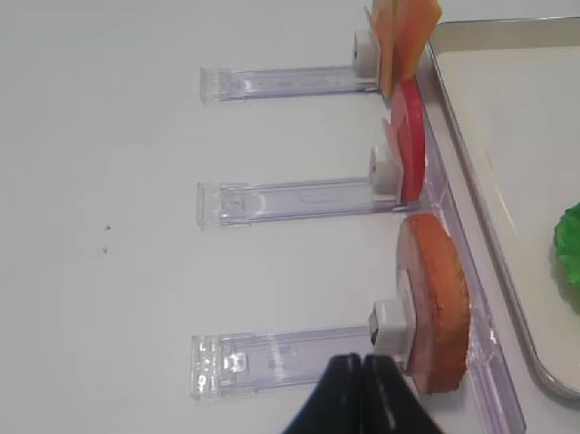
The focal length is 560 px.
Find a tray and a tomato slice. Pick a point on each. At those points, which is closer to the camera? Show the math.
Tray: pixel (571, 108), depth ≈ 48.7 cm
Tomato slice: pixel (407, 113), depth ≈ 36.7 cm
Depths: 36.7 < 48.7
Closer: tomato slice
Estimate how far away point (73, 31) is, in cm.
52.5
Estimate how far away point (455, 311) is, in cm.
25.9
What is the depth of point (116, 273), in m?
0.370
